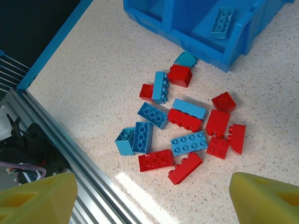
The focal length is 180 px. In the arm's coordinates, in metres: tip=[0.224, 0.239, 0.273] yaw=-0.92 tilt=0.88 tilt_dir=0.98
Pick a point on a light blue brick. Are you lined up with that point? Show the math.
Light blue brick: pixel (222, 21)
Going straight down, the gripper lands at: (206, 181)
Gap right in the image ≈ 0.071 m
Gap up in the image ≈ 0.322 m
Image right, in the arm's axes = (cos(yaw), sin(yaw)) = (cos(-0.92), sin(-0.92)) = (0.606, -0.796)
Image up, in the arm's axes = (-sin(yaw), cos(yaw)) = (0.796, 0.606)
Move = gap right × image right + gap up × image up = 0.071 × (0.606, -0.796) + 0.322 × (0.796, 0.606) = (0.299, 0.139) m
Goal = tip + move = (0.224, 0.239) + (0.299, 0.139) = (0.523, 0.378) m
Distance to move = √(0.299² + 0.139²) = 0.330 m
Lined up (within 0.02 m)? 0.330 ≥ 0.02, so no
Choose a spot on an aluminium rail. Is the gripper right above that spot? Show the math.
Aluminium rail: pixel (70, 154)
Going straight down, the gripper lands at: (206, 181)
Gap right in the image ≈ -0.322 m
Gap up in the image ≈ 0.066 m
Image right, in the arm's axes = (cos(yaw), sin(yaw)) = (cos(-0.92), sin(-0.92)) = (0.606, -0.796)
Image up, in the arm's axes = (-sin(yaw), cos(yaw)) = (0.796, 0.606)
Move = gap right × image right + gap up × image up = -0.322 × (0.606, -0.796) + 0.066 × (0.796, 0.606) = (-0.143, 0.296) m
Goal = tip + move = (0.224, 0.239) + (-0.143, 0.296) = (0.081, 0.535) m
Distance to move = √((-0.143)² + 0.296²) = 0.329 m
Lined up (within 0.02 m)? 0.329 ≥ 0.02, so no
